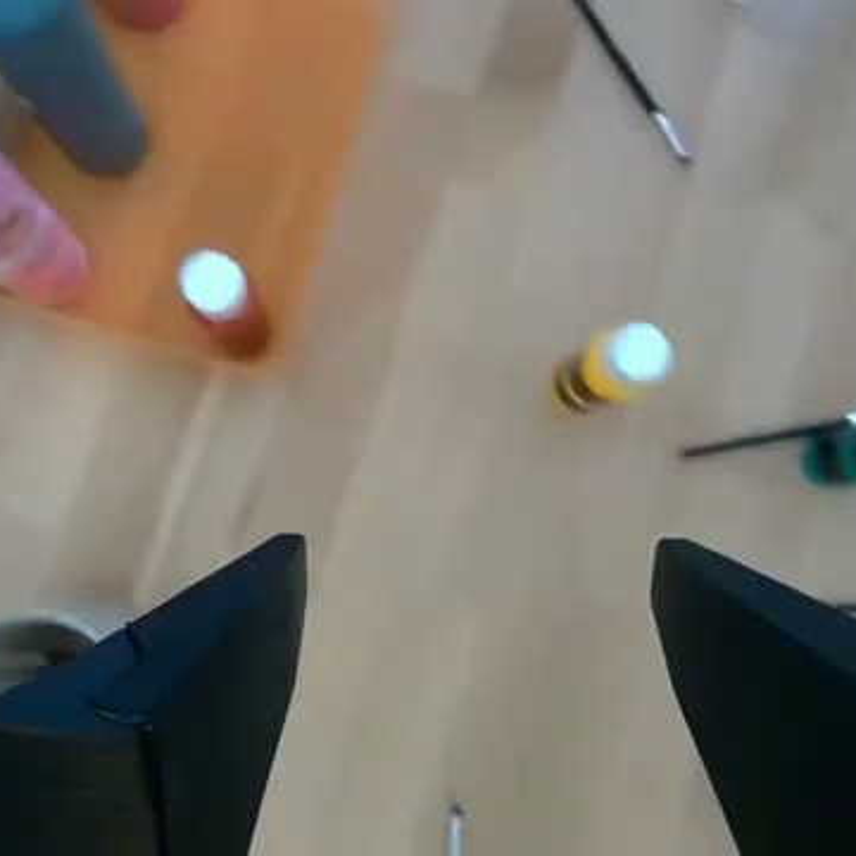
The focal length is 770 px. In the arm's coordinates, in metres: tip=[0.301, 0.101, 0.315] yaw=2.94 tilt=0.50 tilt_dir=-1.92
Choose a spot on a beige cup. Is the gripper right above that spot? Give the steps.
Beige cup: at (8, 659)
Going straight down, the gripper lands at: (381, 555)
Gap right in the picture ≈ -0.159 m
Gap up in the picture ≈ -0.042 m
Picture right, in the arm's axes = (cos(yaw), sin(yaw)) = (cos(2.94), sin(2.94)) = (-0.980, 0.200)
Picture up, in the arm's axes = (-sin(yaw), cos(yaw)) = (-0.200, -0.980)
Move = gap right × picture right + gap up × picture up = -0.159 × (-0.980, 0.200) + (-0.042) × (-0.200, -0.980) = (0.164, 0.009) m
Target = tip + move = (0.301, 0.101) + (0.164, 0.009) = (0.465, 0.110) m
Length of the move = √(0.164² + 0.009²) = 0.164 m
Lined up (within 0.02 m)? 0.164 ≥ 0.02, so no
